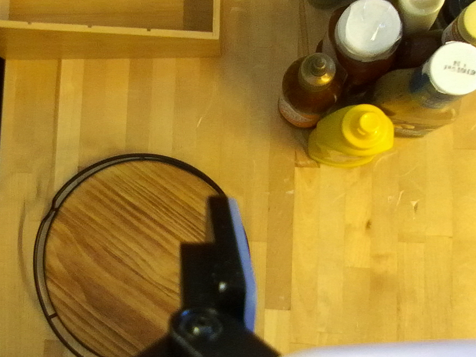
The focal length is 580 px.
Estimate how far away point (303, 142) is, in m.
0.657
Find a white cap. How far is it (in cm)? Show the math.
Position in the image: (370, 23)
Edges: (347, 54), (391, 4)
Size in pixels = √((391 - 347)² + (54 - 4)²) = 67 px
True size ≈ 5.8 cm
Depth = focal length × true size / size in pixels = 580 × 5.8 / 67 = 50.2 cm
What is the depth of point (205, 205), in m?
0.643
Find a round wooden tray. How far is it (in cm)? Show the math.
Position in the image: (128, 211)
Edges: (73, 352), (154, 155)
Size in pixels = √((154 - 73)² + (352 - 155)²) = 213 px
True size ≈ 24.0 cm
Depth = focal length × true size / size in pixels = 580 × 24.0 / 213 = 65.4 cm
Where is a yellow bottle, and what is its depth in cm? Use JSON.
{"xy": [352, 134], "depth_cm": 51.7}
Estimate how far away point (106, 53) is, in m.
0.671
